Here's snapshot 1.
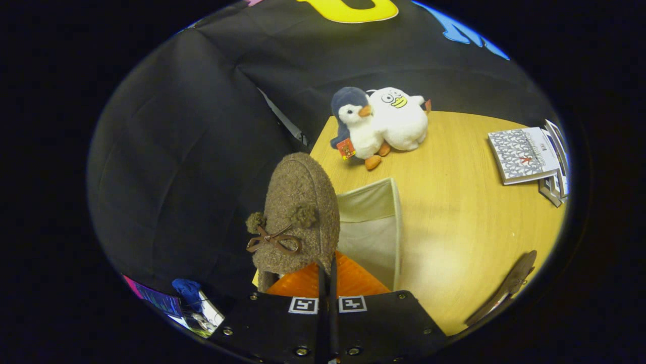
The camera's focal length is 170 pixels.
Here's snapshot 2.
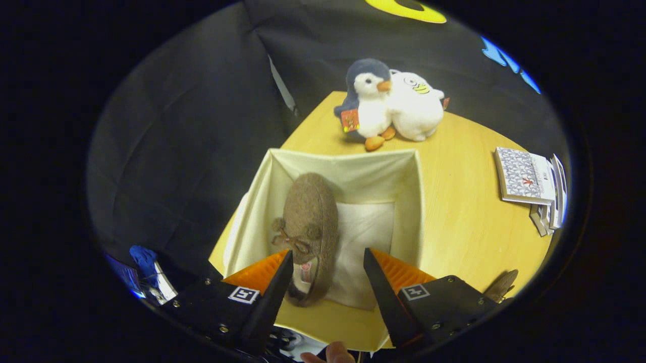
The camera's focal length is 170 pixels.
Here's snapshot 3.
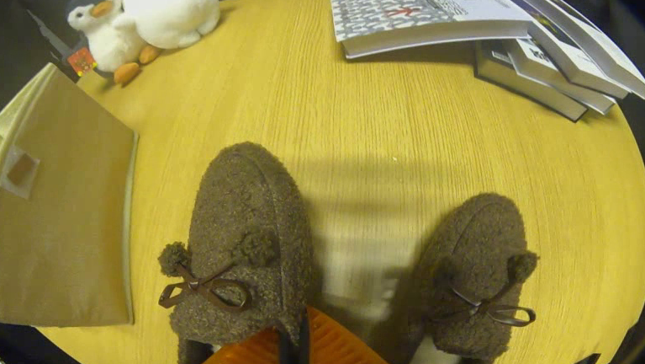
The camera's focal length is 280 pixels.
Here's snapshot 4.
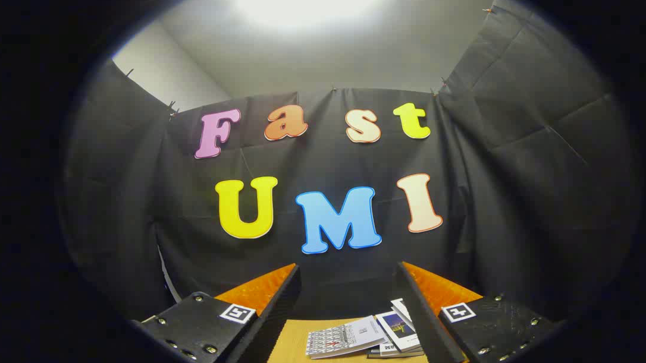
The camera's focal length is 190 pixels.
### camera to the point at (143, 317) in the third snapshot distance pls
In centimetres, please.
22

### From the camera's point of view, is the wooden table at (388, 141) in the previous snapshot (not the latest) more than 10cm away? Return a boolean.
true

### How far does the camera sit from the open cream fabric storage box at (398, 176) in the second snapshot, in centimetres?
21

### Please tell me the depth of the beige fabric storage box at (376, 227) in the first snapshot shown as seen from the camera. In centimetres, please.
34

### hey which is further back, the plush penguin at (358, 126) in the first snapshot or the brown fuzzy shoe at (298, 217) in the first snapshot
plush penguin

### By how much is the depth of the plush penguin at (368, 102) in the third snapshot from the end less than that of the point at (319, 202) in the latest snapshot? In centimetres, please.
53

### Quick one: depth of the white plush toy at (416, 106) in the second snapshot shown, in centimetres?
28

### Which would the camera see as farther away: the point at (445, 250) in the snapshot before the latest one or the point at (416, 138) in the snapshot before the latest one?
point at (416, 138) in the snapshot before the latest one

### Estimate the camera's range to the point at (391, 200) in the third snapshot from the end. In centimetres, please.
28

